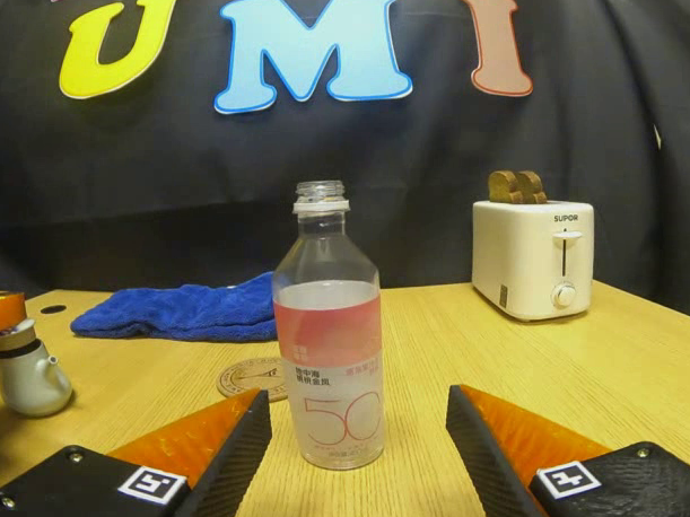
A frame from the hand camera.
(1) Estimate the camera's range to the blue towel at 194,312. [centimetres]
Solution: 43.5 centimetres.
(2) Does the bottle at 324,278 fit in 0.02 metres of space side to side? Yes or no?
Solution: No.
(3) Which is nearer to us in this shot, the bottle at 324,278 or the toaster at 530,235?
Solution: The bottle.
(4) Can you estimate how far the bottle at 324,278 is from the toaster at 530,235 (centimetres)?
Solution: 29.3 centimetres.
